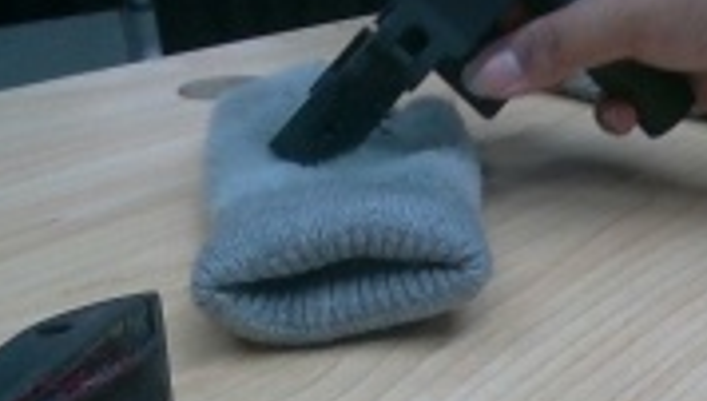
**Which is nearer to us in this shot, the point at [339, 168] or the point at [144, 97]?**
point at [339, 168]

**Let me know how far beyond the point at [482, 299] the point at [61, 244] sits along the viewing direction. Give it in centimeters.**
6.1

**please estimate depth for the point at [661, 164]
Give it in centimeters.**
36.3

**distance camera the point at [609, 117]
Give it in centimeters.**
33.0

**Estimate the camera's range to the point at [423, 168]. Give it in centimeters.**
28.4

